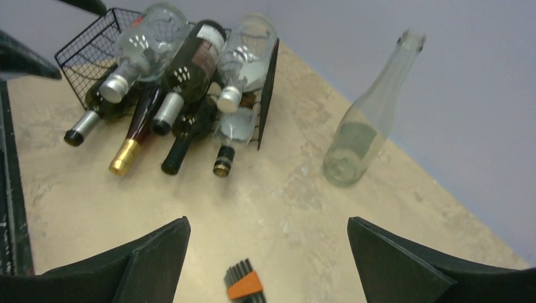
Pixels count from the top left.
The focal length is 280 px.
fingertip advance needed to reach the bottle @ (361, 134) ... 265 millimetres
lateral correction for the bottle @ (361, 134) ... right
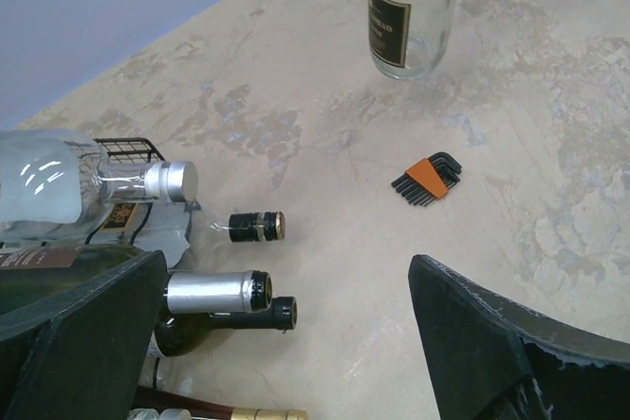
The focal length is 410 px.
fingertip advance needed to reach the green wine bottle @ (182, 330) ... 70 millimetres
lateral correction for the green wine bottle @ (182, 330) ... left
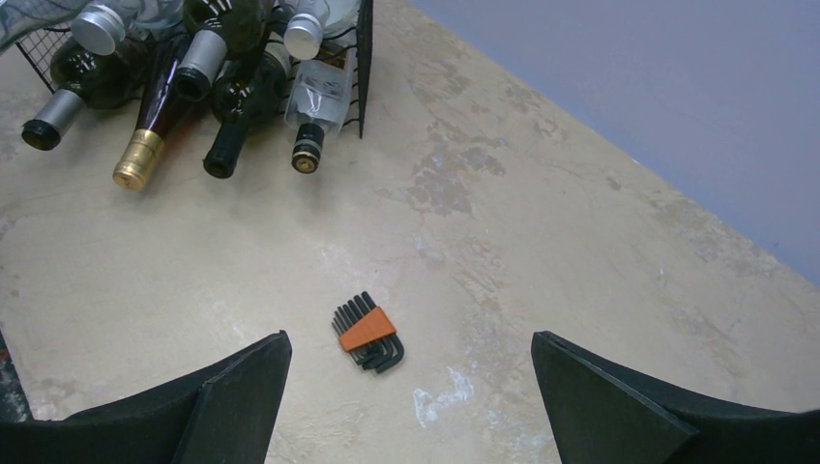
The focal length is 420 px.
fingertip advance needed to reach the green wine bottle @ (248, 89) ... 381 millimetres
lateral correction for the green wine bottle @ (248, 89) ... left
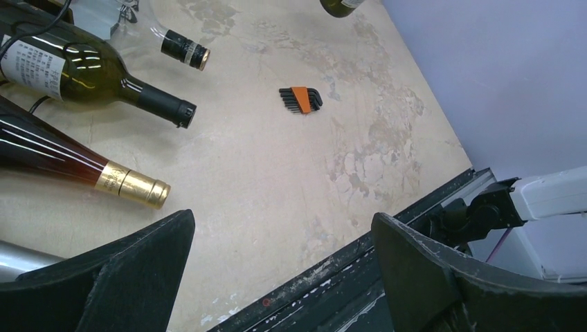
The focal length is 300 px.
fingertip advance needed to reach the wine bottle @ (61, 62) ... 169 millimetres
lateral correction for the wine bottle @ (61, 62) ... left
